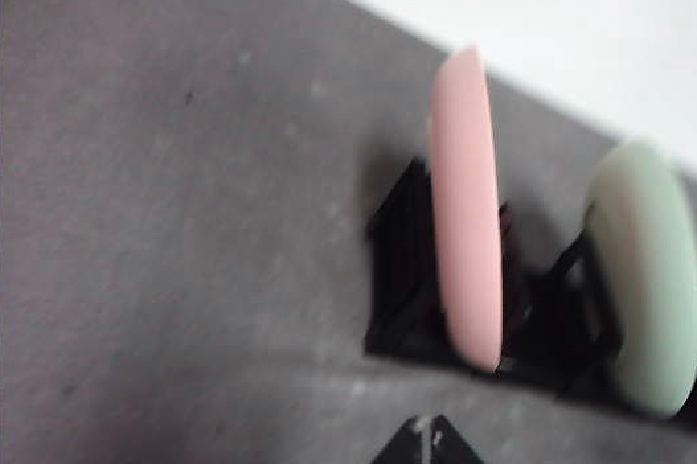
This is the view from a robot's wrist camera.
(1) Where do I need to move, side to side and up and down, to be pointing at the pink plate at (466, 213)? Round it.
Solution: 2 cm to the right, 0 cm up
(2) Still short of the pink plate at (466, 213) after the jaws advance 30 cm straight ahead? Reply YES or NO.
Solution: NO
